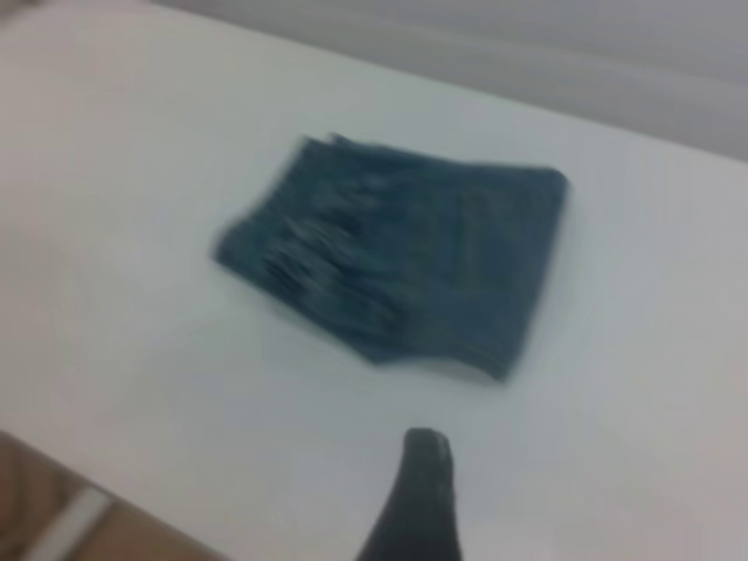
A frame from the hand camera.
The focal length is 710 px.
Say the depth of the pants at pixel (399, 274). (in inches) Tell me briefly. The camera sees the pants at pixel (399, 274) at a depth of 24.3 inches.
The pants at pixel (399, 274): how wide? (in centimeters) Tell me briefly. The pants at pixel (399, 274) measures 28.9 centimeters across.
